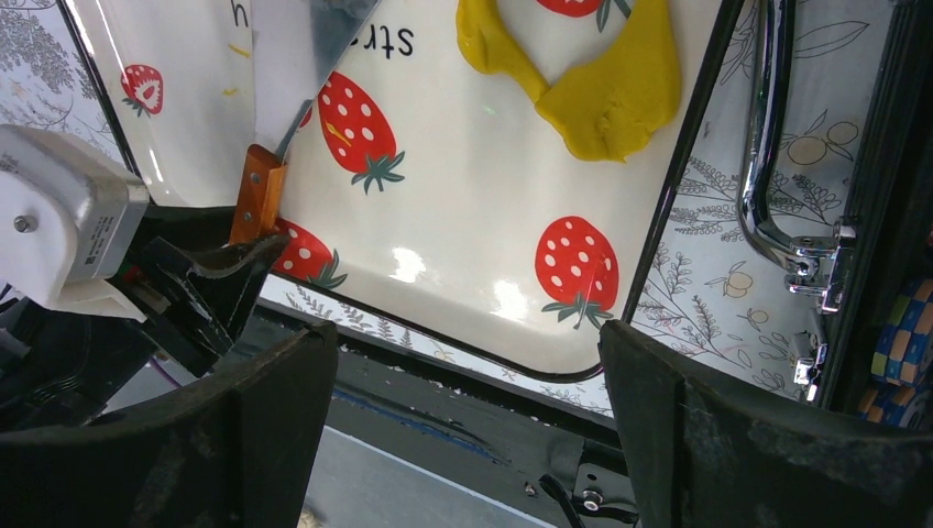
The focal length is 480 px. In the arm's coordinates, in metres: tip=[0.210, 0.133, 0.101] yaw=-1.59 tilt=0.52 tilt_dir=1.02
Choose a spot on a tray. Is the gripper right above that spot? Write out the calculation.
Tray: pixel (484, 244)
Spot straight below the gripper: (561, 201)
Gap right in the picture ~ -0.038 m
Gap up in the picture ~ -0.034 m
Picture right, in the arm's axes = (cos(yaw), sin(yaw)) = (cos(-1.59), sin(-1.59)) = (-0.019, -1.000)
Picture up, in the arm's axes = (-sin(yaw), cos(yaw)) = (1.000, -0.019)
Move = gap right * picture right + gap up * picture up = -0.038 * (-0.019, -1.000) + (-0.034) * (1.000, -0.019) = (-0.033, 0.039) m
Goal = tip + move = (0.210, 0.133) + (-0.033, 0.039) = (0.177, 0.172) m
Distance to move = sqrt((-0.033)**2 + 0.039**2) = 0.051 m
Lined up (within 0.02 m)? 0.051 >= 0.02, so no
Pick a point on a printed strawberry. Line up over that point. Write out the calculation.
Printed strawberry: pixel (574, 255)
Spot straight below the gripper: (561, 201)
Gap right in the picture ~ 0.010 m
Gap up in the picture ~ -0.028 m
Picture right, in the arm's axes = (cos(yaw), sin(yaw)) = (cos(-1.59), sin(-1.59)) = (-0.019, -1.000)
Picture up, in the arm's axes = (-sin(yaw), cos(yaw)) = (1.000, -0.019)
Move = gap right * picture right + gap up * picture up = 0.010 * (-0.019, -1.000) + (-0.028) * (1.000, -0.019) = (-0.028, -0.009) m
Goal = tip + move = (0.210, 0.133) + (-0.028, -0.009) = (0.182, 0.124) m
Distance to move = sqrt((-0.028)**2 + (-0.009)**2) = 0.029 m
Already lined up (within 0.02 m)? 0.029 >= 0.02, so no
